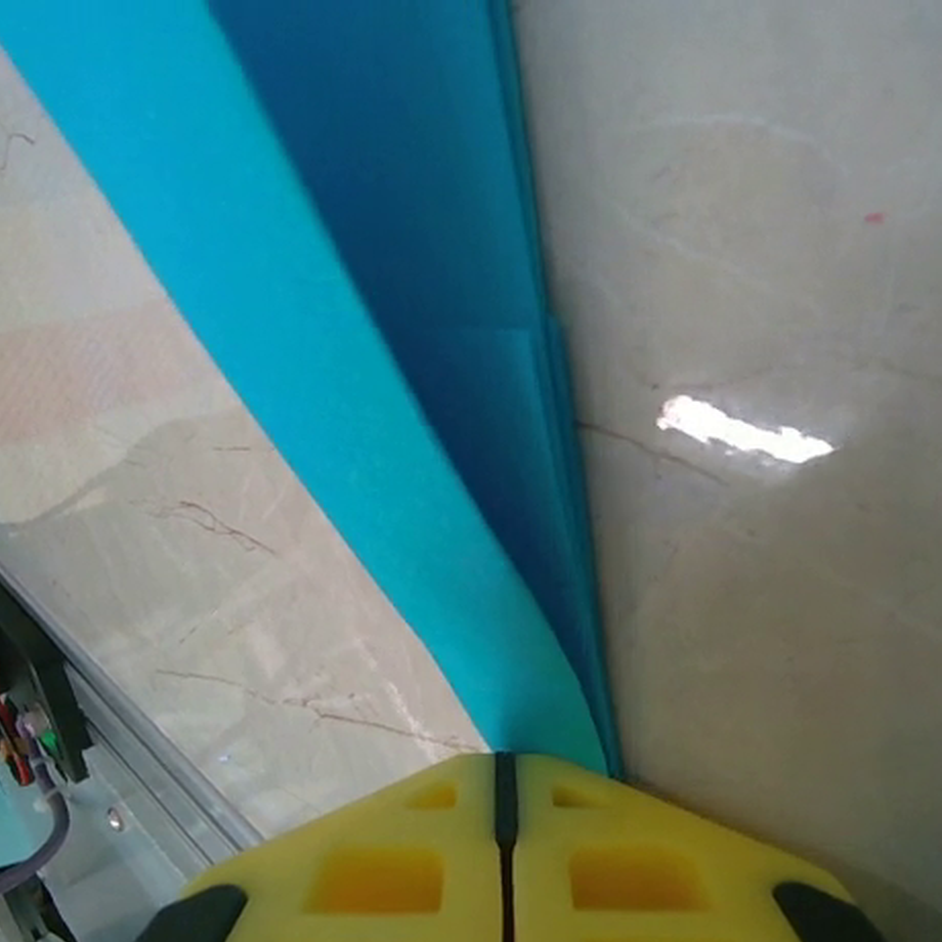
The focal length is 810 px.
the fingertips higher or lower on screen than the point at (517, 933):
Higher.
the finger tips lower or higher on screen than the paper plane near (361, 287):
Lower.
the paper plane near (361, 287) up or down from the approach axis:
Up.
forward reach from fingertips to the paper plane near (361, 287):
1.0 cm.
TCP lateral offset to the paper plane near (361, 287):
1.4 cm to the left.
